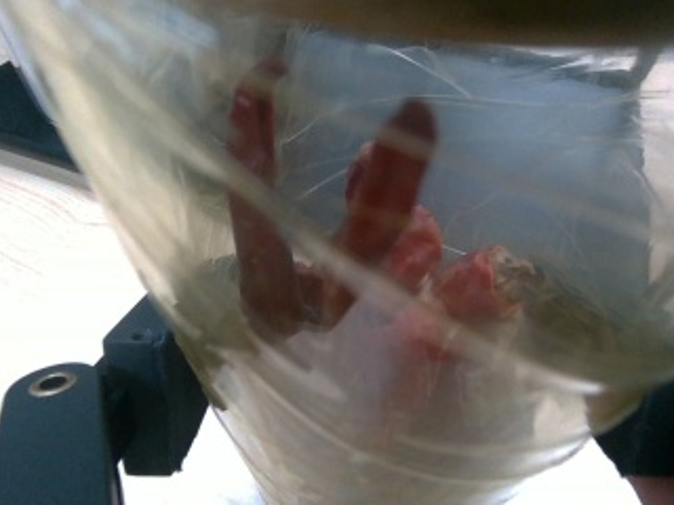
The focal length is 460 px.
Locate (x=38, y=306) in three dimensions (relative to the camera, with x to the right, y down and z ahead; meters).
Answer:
(-0.121, 0.022, 0.186)

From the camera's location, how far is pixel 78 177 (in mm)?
237

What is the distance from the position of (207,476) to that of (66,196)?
16.0 cm

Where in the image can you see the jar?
[392,261]

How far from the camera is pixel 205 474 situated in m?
0.145

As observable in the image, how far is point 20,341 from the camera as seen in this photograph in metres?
0.175

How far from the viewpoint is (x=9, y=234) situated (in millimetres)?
211

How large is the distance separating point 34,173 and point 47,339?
10.9cm

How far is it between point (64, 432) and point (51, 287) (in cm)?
16.3

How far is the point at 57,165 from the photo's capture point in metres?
0.241

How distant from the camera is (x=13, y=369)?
0.551ft

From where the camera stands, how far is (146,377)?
0.069m

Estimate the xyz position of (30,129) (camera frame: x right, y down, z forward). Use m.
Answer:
(-0.165, -0.066, 0.246)

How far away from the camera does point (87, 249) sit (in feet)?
0.675
